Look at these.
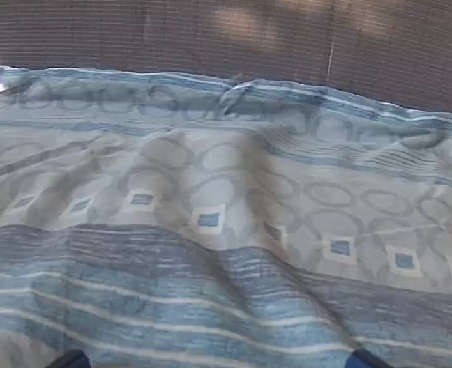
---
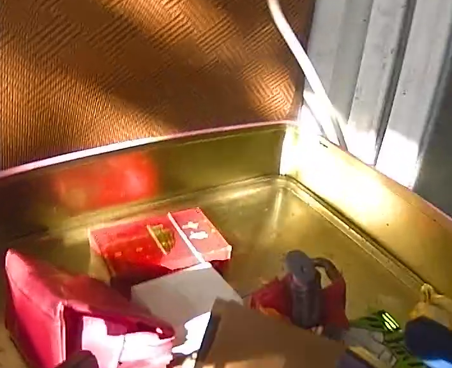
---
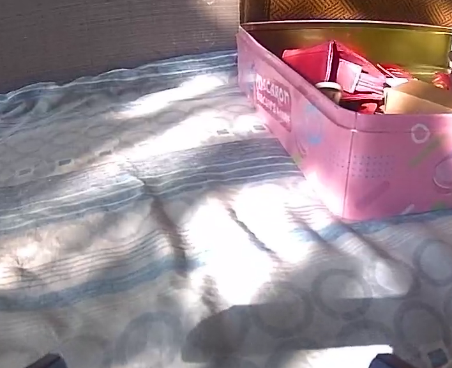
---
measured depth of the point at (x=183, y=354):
7.8 in
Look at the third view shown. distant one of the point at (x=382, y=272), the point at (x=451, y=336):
The point at (x=382, y=272)
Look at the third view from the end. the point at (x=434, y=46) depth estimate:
13.2 in
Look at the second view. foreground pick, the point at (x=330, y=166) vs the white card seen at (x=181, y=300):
The white card seen at (x=181, y=300)
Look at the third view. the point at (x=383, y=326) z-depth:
8.3 in
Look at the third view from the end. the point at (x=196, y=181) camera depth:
9.9 in
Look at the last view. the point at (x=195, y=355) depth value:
7.8 in
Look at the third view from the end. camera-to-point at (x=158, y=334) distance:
6.4 in
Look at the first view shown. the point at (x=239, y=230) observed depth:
8.5 in
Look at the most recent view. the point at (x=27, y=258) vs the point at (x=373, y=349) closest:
The point at (x=373, y=349)
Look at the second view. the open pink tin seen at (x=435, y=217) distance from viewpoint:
12.4 in
